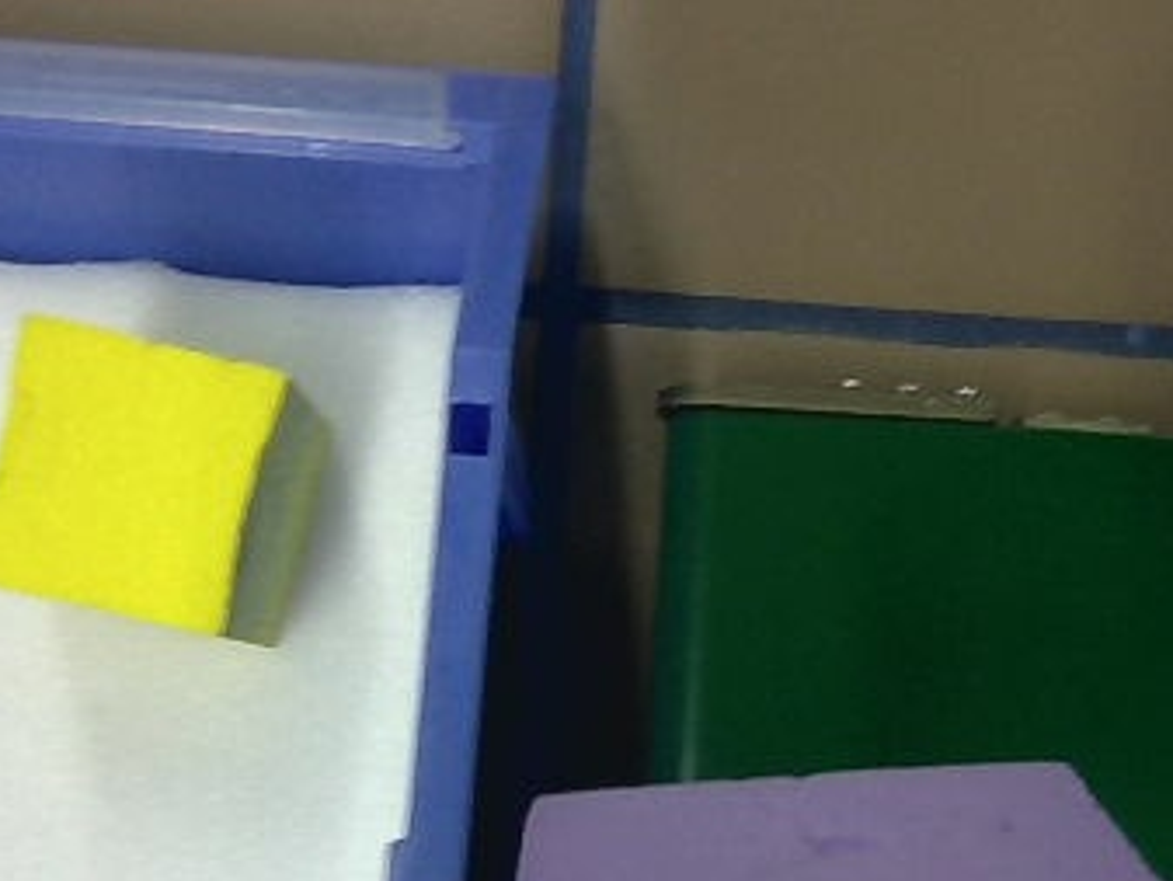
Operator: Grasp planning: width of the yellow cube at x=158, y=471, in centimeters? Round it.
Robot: Around 7 centimeters
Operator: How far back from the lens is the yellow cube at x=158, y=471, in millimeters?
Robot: Around 353 millimeters
